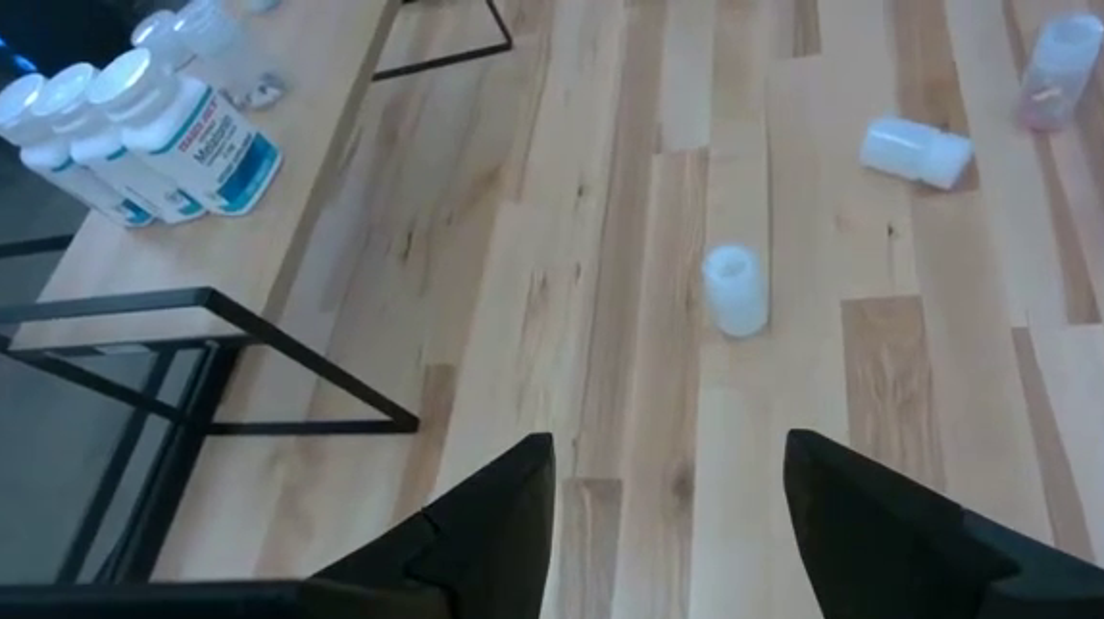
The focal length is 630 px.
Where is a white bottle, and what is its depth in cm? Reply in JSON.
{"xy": [189, 135], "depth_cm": 32.8}
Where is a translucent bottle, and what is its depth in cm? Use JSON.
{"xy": [1056, 75], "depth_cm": 36.7}
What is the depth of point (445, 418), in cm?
44.1
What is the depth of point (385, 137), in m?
0.614
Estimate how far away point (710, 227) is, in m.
0.447
